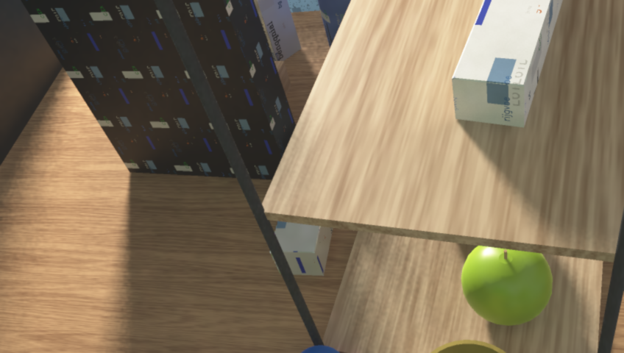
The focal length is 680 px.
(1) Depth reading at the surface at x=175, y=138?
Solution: Maybe 29.2 inches.
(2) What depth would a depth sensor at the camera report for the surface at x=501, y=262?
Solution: About 21.2 inches.
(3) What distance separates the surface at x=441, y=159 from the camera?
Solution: 17.8 inches from the camera.
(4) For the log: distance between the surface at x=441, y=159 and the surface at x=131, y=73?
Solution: About 14.2 inches.
